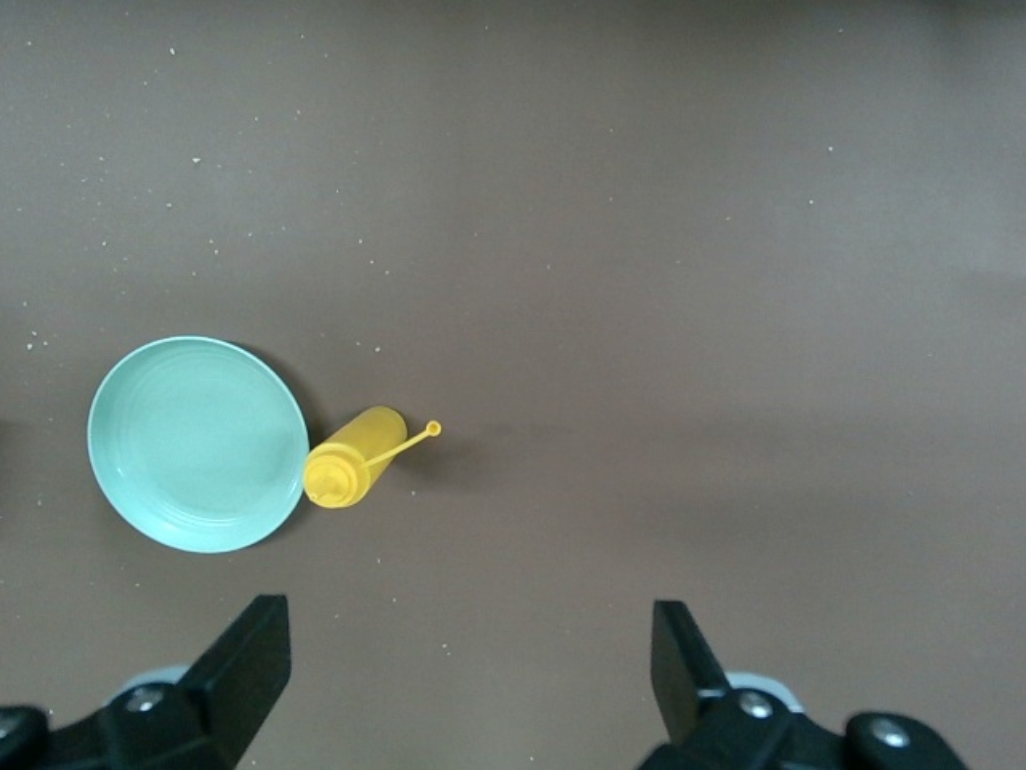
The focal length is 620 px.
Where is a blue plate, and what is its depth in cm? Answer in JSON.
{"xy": [197, 429], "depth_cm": 56.5}
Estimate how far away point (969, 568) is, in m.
0.580
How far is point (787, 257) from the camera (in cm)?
53.8
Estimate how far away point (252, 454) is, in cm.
56.6
